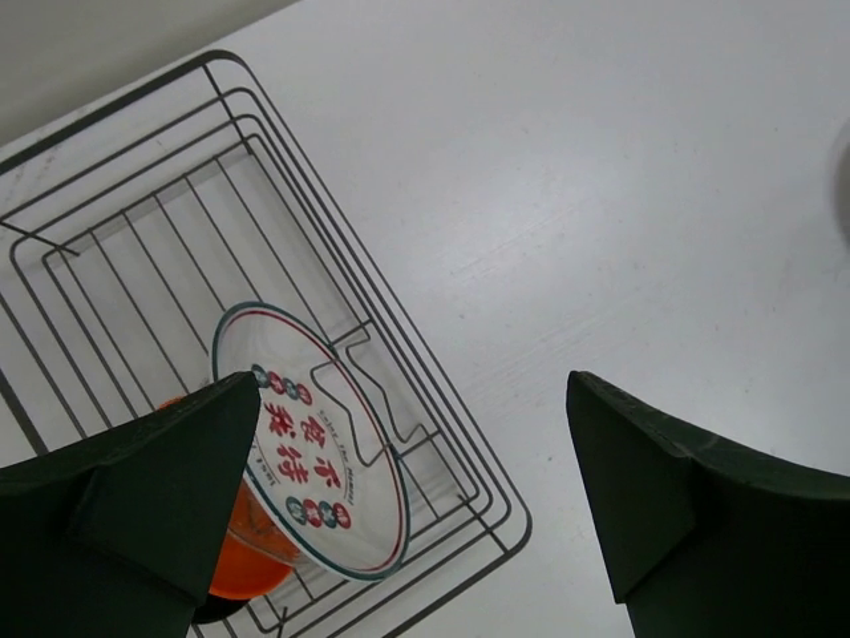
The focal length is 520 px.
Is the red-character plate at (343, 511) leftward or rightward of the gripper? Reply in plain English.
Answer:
I'd say left.
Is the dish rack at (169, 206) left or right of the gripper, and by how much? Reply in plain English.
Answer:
It's 22.2 cm left.
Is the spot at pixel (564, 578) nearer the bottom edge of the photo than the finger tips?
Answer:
Yes.
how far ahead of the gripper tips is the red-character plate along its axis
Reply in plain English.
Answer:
3.8 cm in the pointing direction.
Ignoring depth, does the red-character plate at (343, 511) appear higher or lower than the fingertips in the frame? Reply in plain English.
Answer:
In the frame, the red-character plate at (343, 511) appears lower than the fingertips.
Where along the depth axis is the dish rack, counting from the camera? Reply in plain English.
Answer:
Approximately 45.6 cm.
